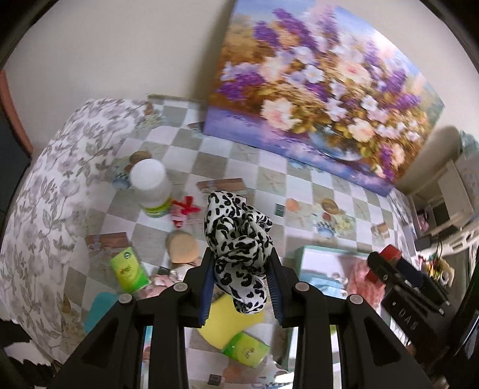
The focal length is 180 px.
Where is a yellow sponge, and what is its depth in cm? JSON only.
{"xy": [225, 322], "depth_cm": 21.9}
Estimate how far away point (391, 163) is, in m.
0.369
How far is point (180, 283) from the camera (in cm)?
7.9
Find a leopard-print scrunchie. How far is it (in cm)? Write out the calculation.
Position in the image: (238, 239)
Edge pixels: (213, 252), (270, 252)
Span in the image = 270 - 213 = 57 px
True span ~ 3.5 cm
Depth = focal length * true span / span in the image = 180 * 3.5 / 57 = 11.1 cm
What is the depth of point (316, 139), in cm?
37.2
